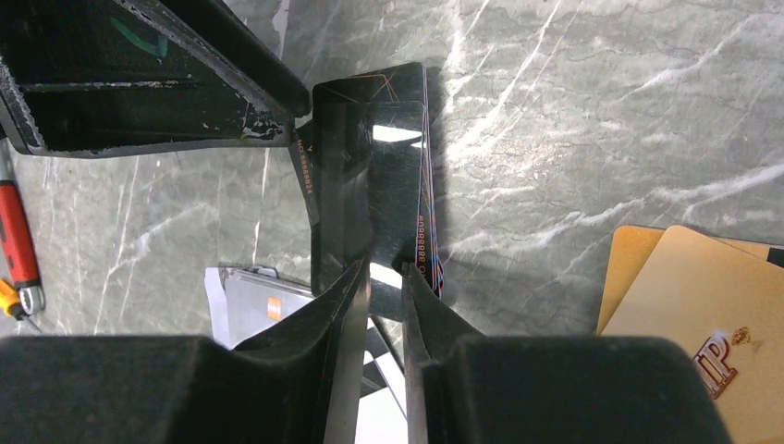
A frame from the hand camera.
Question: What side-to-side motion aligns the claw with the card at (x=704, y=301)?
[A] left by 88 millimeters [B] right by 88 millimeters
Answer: [B]

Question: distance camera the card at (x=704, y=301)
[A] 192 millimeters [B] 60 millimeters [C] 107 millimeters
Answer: [C]

